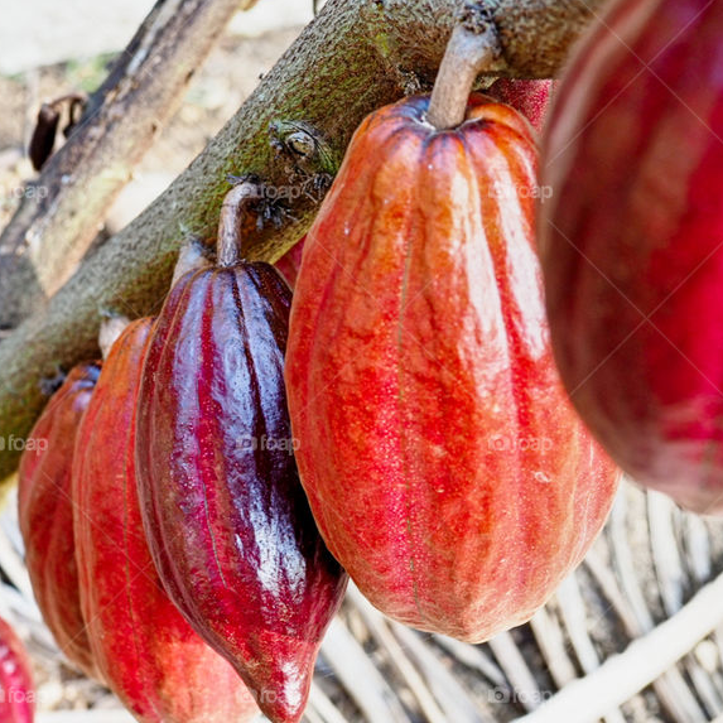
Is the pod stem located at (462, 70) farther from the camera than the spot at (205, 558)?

No

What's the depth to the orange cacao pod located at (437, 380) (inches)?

20.5 inches

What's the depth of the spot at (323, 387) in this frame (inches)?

20.7 inches

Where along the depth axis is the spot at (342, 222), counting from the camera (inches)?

20.3 inches

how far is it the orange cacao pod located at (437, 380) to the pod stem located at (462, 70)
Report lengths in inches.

3.5 inches

